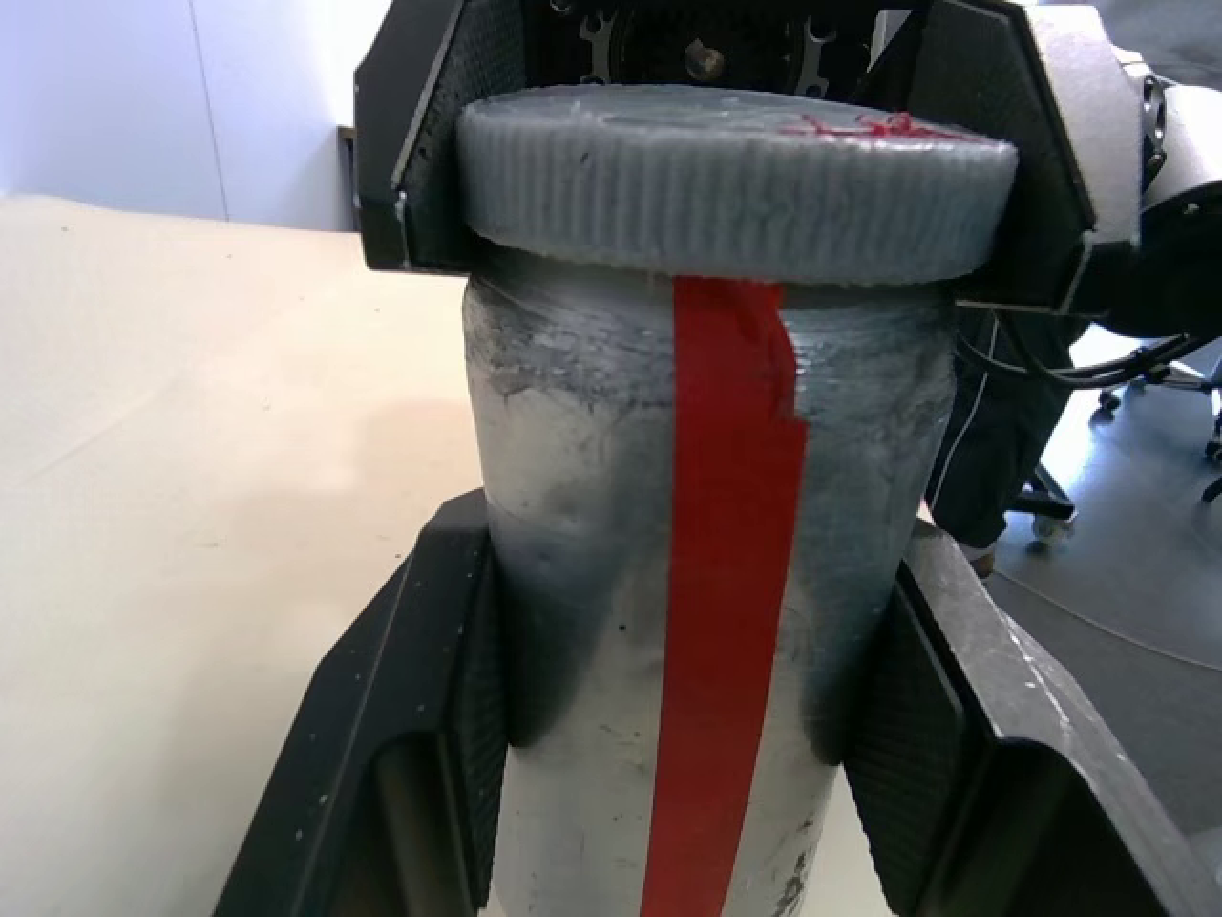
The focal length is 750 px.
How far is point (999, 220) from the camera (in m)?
0.060
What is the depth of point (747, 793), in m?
0.075
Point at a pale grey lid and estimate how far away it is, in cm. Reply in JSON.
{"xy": [583, 201], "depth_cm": 5.4}
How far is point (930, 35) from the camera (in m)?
0.077
